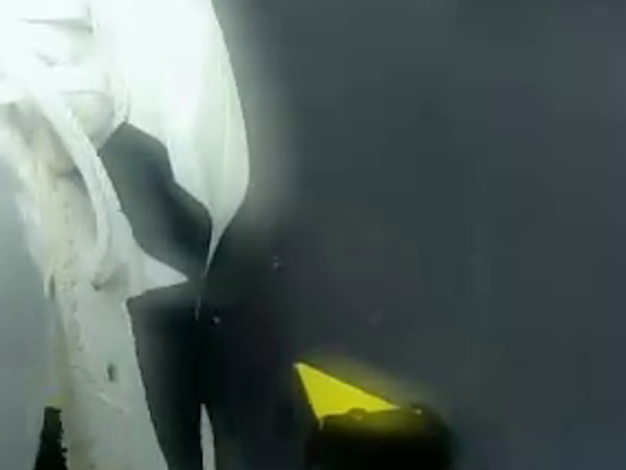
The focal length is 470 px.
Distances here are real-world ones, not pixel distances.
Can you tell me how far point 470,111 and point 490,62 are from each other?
2.6cm

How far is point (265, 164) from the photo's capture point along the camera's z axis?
0.162 metres

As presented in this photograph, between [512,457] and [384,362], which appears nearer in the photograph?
[384,362]

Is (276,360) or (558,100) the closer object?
(276,360)

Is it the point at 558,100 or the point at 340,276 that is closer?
the point at 340,276

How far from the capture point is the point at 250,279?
164 millimetres

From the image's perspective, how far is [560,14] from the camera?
0.196m

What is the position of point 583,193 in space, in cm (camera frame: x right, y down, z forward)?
(13.6, -1.7, 20.4)

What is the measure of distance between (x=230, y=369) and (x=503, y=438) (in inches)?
5.61

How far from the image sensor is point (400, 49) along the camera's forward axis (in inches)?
6.80

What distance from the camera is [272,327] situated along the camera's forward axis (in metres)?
0.167

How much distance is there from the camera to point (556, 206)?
0.654 feet

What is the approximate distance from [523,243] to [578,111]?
75 mm

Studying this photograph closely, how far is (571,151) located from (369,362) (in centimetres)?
13.9

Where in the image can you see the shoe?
(42, 60)

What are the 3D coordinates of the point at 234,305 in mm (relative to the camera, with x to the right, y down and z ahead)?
(-27, 25, 163)

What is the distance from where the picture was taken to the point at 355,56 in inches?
6.62

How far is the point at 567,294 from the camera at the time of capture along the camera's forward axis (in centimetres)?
20.6
